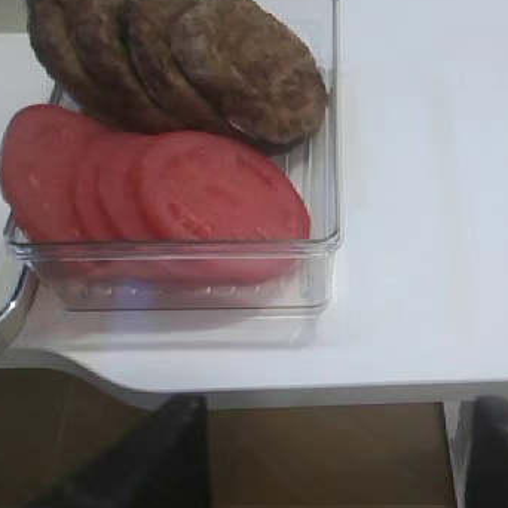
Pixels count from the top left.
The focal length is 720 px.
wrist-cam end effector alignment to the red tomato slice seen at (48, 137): 12.4 cm left / 1.8 cm up
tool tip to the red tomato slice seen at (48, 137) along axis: 21.2 cm
